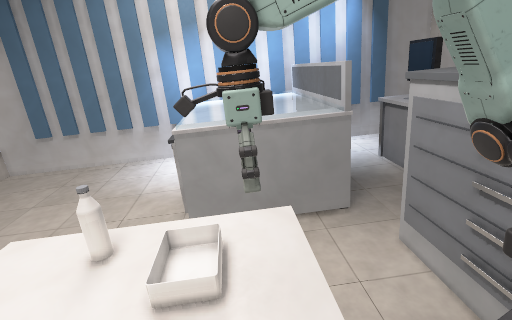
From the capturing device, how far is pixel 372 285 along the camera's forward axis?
167.4 cm

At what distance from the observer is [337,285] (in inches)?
66.90

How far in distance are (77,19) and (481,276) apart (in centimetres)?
501.5

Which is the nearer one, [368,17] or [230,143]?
[230,143]

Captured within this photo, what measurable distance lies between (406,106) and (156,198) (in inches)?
112.89

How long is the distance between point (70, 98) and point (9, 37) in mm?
1013

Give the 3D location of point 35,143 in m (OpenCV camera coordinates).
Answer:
(-3.366, -0.252, 4.370)

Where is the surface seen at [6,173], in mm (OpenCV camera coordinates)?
(-3851, 208, 4419)

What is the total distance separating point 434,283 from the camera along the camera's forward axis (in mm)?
1644

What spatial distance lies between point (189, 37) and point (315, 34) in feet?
6.08

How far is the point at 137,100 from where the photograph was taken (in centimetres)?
432.4

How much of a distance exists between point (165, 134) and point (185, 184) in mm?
2436

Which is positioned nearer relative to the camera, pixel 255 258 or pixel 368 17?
pixel 255 258

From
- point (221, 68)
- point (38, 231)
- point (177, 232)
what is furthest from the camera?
point (38, 231)

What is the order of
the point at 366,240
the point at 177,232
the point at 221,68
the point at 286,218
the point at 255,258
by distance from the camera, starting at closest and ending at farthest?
the point at 221,68, the point at 255,258, the point at 177,232, the point at 286,218, the point at 366,240

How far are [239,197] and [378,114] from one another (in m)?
3.38

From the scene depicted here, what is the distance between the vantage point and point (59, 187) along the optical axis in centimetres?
378.7

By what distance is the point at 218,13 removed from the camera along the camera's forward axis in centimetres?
36.3

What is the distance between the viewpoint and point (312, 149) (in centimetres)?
233.3

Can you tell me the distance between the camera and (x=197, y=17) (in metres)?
4.06

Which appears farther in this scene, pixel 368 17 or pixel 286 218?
pixel 368 17

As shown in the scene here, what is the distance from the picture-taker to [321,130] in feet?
7.52

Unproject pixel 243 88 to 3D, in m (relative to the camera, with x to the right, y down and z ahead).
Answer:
(-0.017, -0.099, 0.395)
